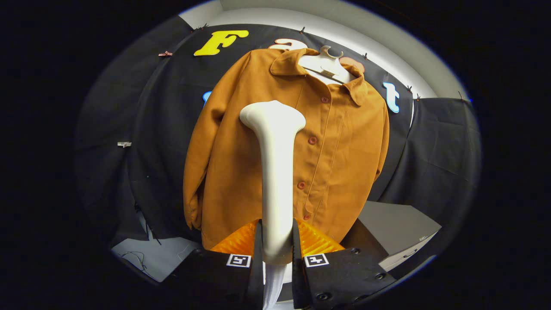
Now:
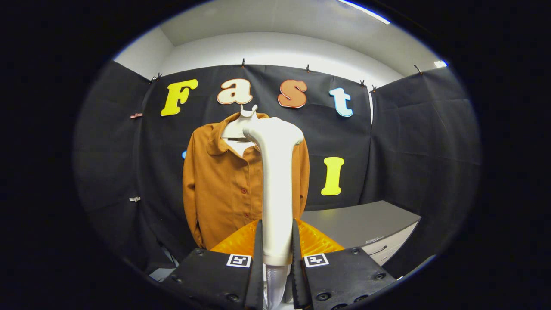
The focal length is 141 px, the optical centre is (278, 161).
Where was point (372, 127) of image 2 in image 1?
[409, 131]
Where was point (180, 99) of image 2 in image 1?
[223, 43]
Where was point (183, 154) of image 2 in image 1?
[205, 95]
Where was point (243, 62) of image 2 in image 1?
[303, 29]
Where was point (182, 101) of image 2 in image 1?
[225, 45]
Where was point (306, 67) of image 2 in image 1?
[364, 54]
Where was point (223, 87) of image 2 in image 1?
[277, 42]
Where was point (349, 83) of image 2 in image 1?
[399, 84]
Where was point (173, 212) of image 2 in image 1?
[165, 169]
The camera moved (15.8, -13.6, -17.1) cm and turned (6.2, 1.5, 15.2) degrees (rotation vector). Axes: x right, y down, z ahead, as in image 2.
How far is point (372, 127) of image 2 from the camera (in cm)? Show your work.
Match in image 1: (409, 131)
Lens distortion: too large to triangulate
Depth ≈ 101.4 cm
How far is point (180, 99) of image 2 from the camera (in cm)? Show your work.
Match in image 1: (223, 43)
Lens distortion: too large to triangulate
Depth ≈ 71.9 cm
